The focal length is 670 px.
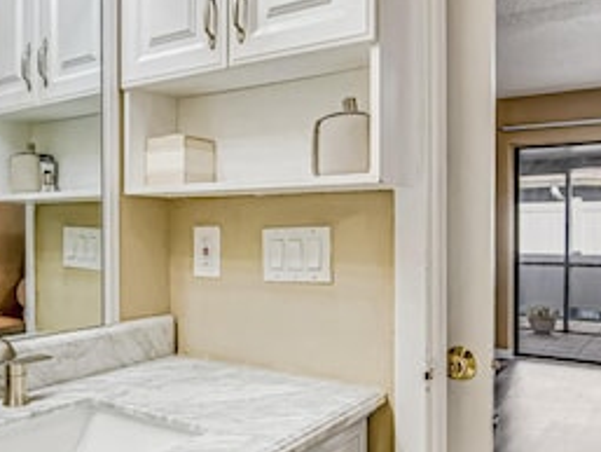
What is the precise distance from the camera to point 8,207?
1.34 metres

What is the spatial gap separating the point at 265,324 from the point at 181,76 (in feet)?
2.01

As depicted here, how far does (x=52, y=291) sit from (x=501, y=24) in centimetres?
353

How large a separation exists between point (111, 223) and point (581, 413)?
157 inches

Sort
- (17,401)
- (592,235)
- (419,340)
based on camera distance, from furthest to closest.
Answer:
(592,235) → (419,340) → (17,401)

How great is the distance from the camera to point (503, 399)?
495 centimetres

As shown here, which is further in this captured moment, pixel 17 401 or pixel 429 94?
pixel 429 94

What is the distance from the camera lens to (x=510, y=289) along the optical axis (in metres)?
6.64

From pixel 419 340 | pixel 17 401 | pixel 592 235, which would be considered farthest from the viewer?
pixel 592 235

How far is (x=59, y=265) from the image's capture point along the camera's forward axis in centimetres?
145

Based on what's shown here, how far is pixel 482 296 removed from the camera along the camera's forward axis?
1.51m

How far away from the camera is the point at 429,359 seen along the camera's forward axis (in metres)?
1.42

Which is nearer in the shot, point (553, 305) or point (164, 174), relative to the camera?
point (164, 174)

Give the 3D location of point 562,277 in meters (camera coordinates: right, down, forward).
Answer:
(2.34, 0.48, 6.64)

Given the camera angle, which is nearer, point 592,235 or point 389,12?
point 389,12

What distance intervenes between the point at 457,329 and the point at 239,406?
20.8 inches

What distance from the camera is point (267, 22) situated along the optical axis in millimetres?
1318

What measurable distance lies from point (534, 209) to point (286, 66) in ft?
18.6

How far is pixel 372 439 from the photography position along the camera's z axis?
57.6 inches

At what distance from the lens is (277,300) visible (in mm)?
1591

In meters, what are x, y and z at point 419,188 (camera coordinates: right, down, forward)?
(0.23, -0.08, 1.43)

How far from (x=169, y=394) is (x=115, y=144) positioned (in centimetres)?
61

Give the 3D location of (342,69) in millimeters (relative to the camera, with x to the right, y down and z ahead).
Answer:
(79, -336, 1469)
